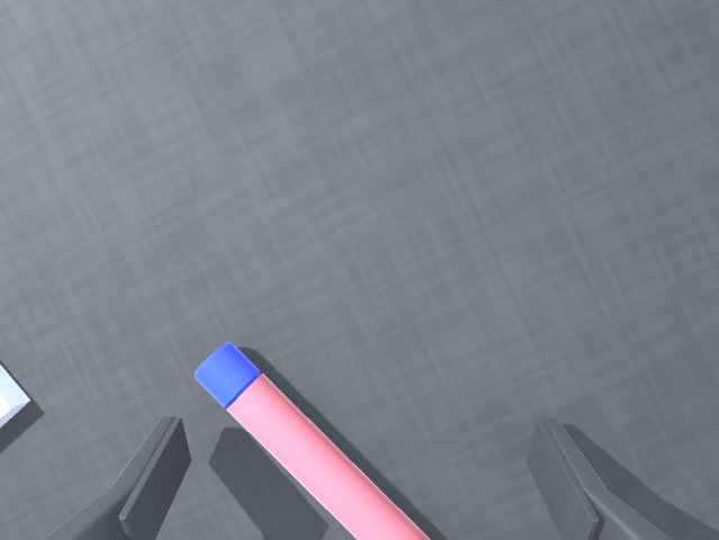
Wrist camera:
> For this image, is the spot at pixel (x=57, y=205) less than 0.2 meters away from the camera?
yes
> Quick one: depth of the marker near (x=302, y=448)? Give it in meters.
0.111 meters
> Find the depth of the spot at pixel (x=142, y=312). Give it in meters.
0.127 meters
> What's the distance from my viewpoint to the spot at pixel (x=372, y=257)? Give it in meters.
0.121 meters
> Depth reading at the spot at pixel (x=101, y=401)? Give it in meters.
0.129 meters
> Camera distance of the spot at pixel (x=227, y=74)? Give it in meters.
0.122 meters
